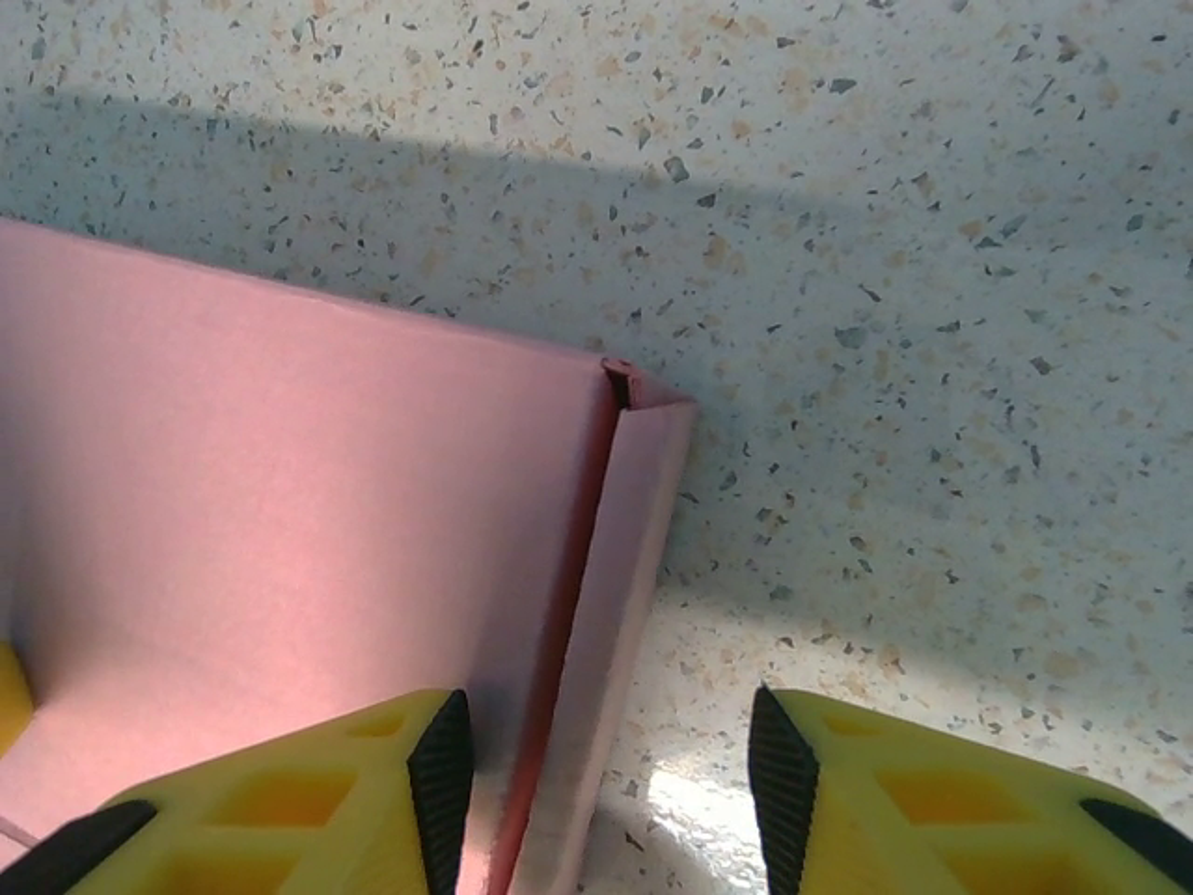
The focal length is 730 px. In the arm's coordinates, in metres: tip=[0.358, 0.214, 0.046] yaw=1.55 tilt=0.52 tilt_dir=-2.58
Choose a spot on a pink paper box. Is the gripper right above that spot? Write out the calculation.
Pink paper box: pixel (291, 508)
Spot straight below the gripper: (612, 723)
Gap right in the picture ≈ -0.046 m
Gap up in the picture ≈ 0.028 m
Picture right, in the arm's axes = (cos(yaw), sin(yaw)) = (cos(1.55), sin(1.55)) = (0.021, 1.000)
Picture up, in the arm's axes = (-sin(yaw), cos(yaw)) = (-1.000, 0.021)
Move = gap right * picture right + gap up * picture up = -0.046 * (0.021, 1.000) + 0.028 * (-1.000, 0.021) = (-0.029, -0.045) m
Goal = tip + move = (0.358, 0.214) + (-0.029, -0.045) = (0.329, 0.169) m
Length of the move = sqrt((-0.029)^2 + (-0.045)^2) = 0.054 m
Lined up (within 0.02 m)? 0.054 >= 0.02, so no
